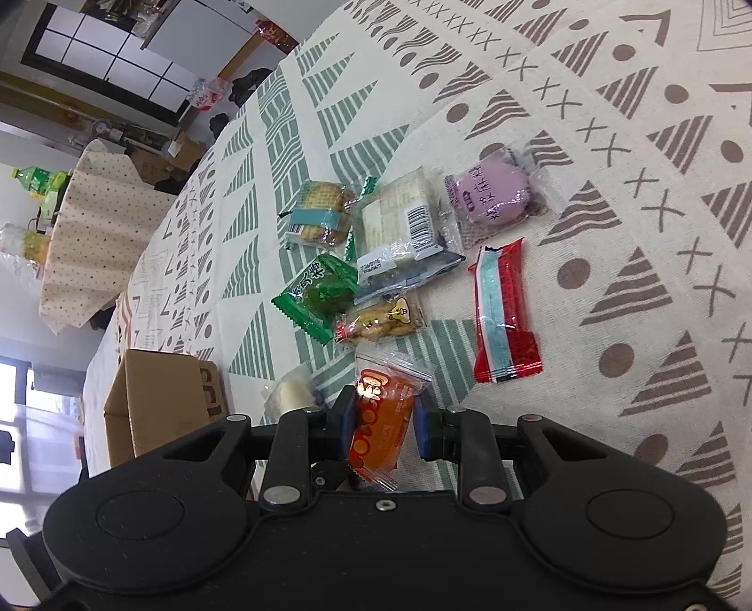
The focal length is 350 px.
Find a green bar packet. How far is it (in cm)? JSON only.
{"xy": [322, 291], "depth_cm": 21.0}
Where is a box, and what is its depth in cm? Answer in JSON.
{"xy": [163, 395], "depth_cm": 24.4}
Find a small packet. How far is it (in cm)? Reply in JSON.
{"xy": [507, 348], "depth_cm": 15.3}
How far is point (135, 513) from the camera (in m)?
0.041
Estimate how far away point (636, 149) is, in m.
0.134
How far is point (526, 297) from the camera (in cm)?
16.2
